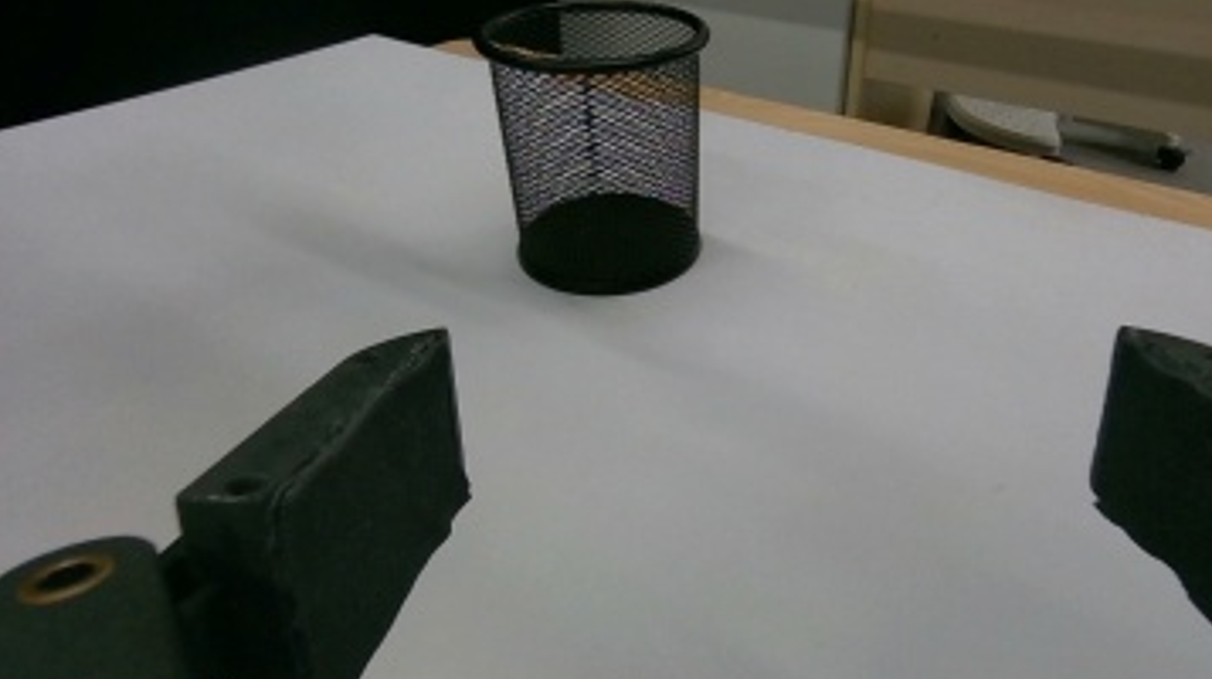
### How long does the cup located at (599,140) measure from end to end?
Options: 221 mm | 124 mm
124 mm

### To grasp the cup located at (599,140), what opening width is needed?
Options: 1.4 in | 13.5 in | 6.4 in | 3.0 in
3.0 in

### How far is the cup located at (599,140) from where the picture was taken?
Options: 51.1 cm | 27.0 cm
27.0 cm

